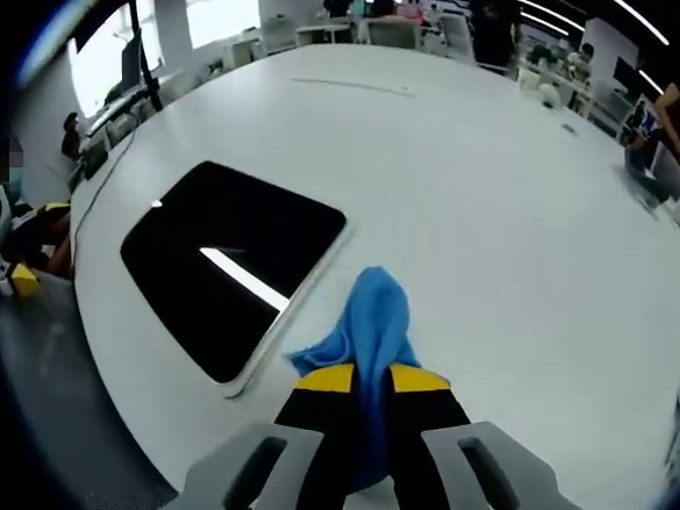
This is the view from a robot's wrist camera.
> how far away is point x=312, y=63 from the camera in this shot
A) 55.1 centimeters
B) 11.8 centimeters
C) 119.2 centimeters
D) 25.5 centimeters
A
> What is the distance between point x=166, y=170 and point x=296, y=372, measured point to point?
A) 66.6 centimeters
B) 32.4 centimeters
B
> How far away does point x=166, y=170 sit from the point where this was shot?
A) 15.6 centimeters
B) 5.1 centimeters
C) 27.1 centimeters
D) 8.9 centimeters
C
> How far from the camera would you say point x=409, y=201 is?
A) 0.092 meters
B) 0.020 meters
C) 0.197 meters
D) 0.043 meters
C
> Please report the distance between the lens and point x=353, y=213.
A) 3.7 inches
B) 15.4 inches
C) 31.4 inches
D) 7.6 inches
D
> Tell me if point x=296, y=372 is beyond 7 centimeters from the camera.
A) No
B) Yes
B
